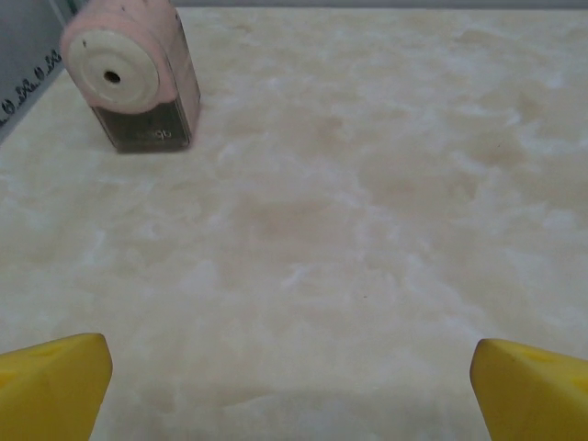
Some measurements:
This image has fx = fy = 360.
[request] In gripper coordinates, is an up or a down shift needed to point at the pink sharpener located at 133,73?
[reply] up
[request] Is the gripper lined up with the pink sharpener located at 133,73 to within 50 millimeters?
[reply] nope
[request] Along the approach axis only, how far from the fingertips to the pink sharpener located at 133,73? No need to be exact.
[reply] about 14 centimeters
